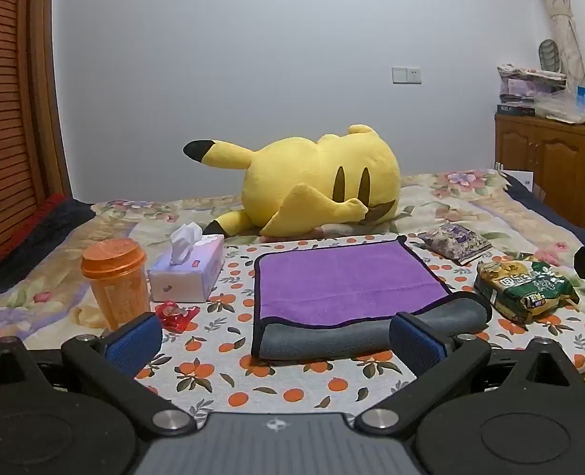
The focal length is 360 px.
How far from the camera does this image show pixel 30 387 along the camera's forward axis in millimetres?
59

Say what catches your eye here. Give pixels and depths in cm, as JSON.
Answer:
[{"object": "tissue box", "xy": [188, 267], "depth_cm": 52.1}, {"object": "purple towel", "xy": [345, 280], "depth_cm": 56.8}, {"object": "purple packet", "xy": [455, 242], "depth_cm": 62.1}, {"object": "red wrapper", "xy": [175, 316], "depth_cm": 47.0}, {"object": "orange-print cloth", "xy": [274, 379], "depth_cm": 36.6}, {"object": "orange cup", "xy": [115, 282], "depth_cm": 36.6}]

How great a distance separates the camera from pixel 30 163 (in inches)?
31.06

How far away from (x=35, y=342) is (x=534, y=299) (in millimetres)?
727

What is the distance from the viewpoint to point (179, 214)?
1.035 meters

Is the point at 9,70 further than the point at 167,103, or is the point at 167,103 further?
the point at 167,103

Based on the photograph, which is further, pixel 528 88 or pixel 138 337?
pixel 528 88

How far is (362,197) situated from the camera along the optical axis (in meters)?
0.809

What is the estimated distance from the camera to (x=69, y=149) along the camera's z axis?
1.753 metres

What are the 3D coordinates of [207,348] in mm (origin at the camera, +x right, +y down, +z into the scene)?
(-106, 140, 420)

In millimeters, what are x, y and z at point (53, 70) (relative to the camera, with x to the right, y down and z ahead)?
(-1402, -994, 1564)

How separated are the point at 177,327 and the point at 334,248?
0.358 metres

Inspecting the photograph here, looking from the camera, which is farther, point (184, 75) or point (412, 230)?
point (184, 75)

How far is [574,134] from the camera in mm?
1171

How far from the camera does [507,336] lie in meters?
0.384

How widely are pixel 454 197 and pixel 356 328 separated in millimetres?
794

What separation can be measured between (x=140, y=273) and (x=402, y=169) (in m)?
1.801

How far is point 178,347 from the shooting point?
422mm
